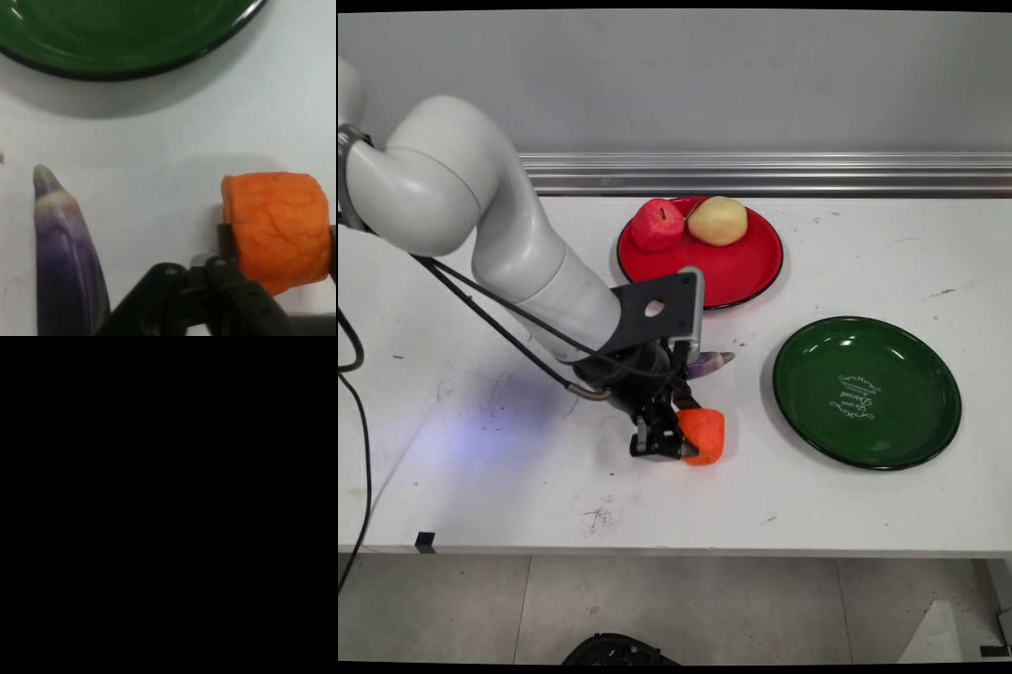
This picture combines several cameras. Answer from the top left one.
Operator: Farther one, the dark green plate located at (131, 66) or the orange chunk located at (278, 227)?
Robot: the dark green plate
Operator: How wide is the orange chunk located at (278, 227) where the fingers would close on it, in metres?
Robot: ~0.038 m
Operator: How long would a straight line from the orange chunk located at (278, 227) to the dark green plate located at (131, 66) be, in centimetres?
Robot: ~13.0 cm
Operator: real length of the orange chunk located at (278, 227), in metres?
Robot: ~0.054 m
